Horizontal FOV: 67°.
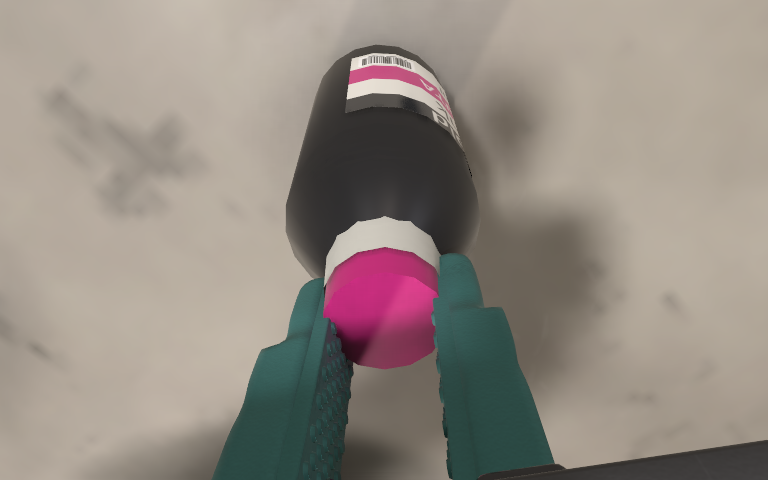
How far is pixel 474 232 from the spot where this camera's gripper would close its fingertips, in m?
0.033

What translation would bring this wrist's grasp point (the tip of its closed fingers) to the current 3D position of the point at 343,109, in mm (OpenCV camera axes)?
(-14, -55, 24)

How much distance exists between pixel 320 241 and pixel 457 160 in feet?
0.144

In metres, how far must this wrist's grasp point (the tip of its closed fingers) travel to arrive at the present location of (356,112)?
0.056

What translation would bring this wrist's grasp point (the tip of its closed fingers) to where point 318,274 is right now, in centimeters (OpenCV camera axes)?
(-2.0, -0.6, 0.7)

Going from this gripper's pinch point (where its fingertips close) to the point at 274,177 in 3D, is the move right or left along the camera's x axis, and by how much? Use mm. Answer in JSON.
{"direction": "left", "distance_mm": 52}

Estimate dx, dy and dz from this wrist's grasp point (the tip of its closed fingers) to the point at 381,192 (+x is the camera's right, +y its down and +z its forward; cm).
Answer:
(-0.2, -2.7, -0.7)

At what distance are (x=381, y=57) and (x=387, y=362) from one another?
12.4cm

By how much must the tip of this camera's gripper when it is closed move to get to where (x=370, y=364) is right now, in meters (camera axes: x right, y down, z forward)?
(-0.005, 0.014, -0.014)

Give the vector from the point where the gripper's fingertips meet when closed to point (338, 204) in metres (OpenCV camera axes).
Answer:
(-0.013, -0.024, -0.005)

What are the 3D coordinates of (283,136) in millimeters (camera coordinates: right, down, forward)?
(-45, -46, 262)

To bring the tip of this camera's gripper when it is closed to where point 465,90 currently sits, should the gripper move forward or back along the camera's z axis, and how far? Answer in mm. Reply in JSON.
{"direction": "forward", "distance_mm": 101}

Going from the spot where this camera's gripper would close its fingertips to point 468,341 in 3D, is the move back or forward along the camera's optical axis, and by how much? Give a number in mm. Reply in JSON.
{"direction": "back", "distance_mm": 44}

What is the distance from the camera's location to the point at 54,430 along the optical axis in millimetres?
333

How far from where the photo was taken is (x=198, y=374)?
31.5 cm

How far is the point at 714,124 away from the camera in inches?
10.09

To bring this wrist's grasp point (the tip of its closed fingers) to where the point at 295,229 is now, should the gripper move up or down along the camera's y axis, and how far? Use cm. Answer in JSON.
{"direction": "up", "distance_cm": 1.8}

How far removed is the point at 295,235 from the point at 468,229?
48 millimetres

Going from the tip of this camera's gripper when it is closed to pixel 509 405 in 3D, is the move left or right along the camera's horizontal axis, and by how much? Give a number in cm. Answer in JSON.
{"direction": "right", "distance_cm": 1.8}

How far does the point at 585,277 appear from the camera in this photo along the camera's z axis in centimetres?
28.7
